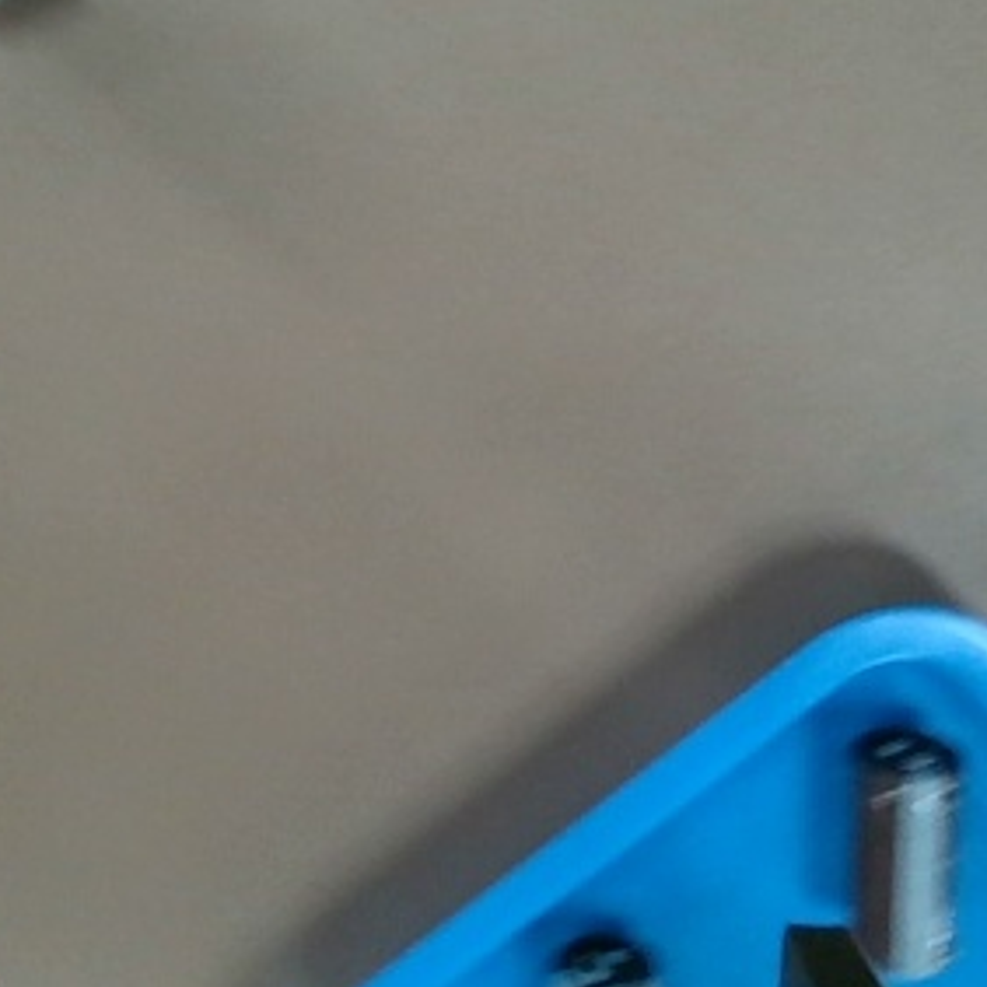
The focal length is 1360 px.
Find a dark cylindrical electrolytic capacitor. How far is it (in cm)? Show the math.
Location: (911, 775)
Endpoints: (910, 733), (910, 974)
Apparent size = 974 - 733 = 241 px
Physical size ≈ 6.5 cm
Distance = focal length × physical size / apparent size = 1360 × 6.5 / 241 = 36.7 cm
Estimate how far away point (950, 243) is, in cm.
33.7
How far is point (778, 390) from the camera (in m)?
0.350
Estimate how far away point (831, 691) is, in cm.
34.0
